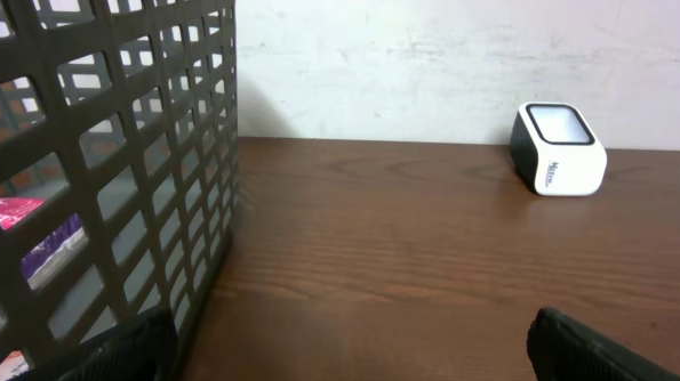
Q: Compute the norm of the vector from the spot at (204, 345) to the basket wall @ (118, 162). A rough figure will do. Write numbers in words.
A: one hundred eighty-four millimetres
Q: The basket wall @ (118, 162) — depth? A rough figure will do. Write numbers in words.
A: one hundred forty-eight millimetres
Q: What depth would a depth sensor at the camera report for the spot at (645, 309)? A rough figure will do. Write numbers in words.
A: three hundred seven millimetres
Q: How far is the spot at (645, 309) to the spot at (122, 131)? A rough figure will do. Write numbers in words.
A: four hundred four millimetres
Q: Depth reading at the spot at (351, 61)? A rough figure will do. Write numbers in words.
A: five hundred forty-one millimetres
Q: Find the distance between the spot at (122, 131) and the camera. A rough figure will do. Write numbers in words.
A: one hundred fifty-one millimetres
